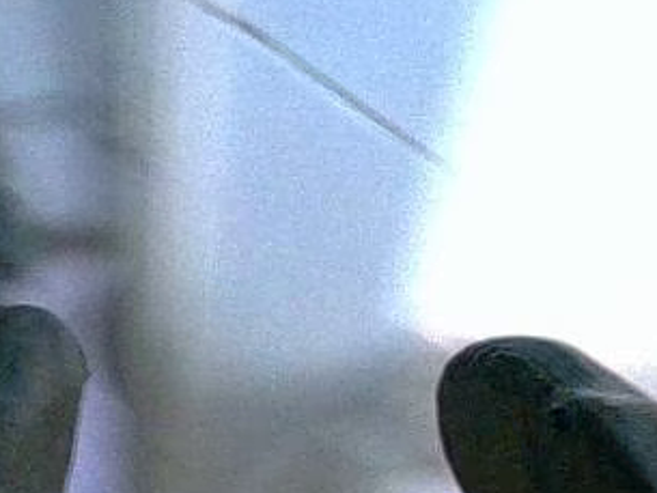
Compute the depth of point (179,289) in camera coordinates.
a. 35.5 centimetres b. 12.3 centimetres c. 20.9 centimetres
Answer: a.
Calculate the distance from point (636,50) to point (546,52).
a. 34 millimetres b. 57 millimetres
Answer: a.
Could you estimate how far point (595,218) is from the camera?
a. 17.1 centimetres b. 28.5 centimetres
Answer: b.
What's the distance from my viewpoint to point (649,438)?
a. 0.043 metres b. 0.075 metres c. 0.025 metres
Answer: b.
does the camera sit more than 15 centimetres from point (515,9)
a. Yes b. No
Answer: a.
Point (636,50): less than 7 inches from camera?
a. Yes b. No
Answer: b.
